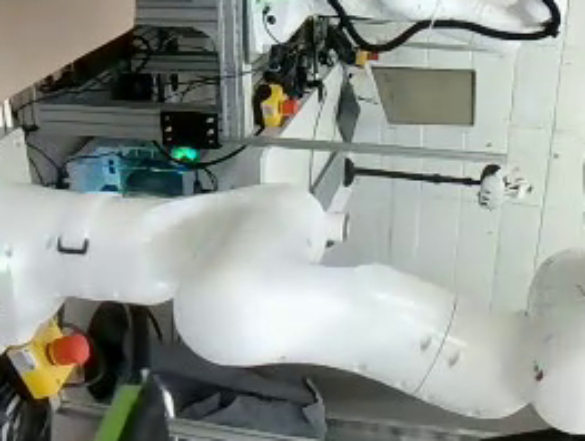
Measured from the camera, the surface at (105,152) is 264.6 centimetres away.
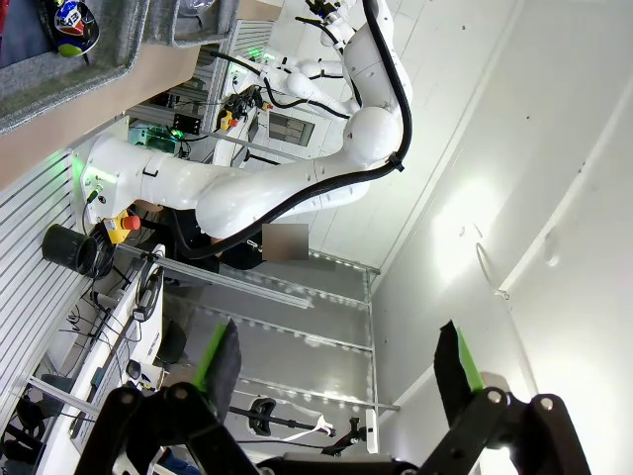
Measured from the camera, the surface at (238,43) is 162.5 centimetres away.
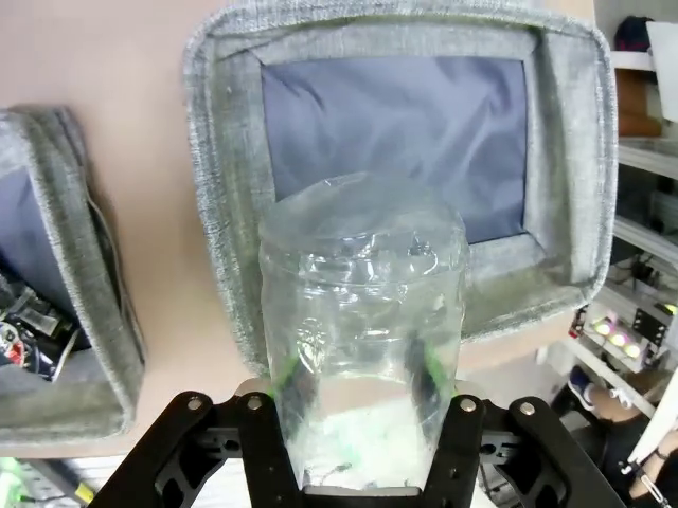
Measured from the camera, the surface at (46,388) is 25.9 centimetres away.
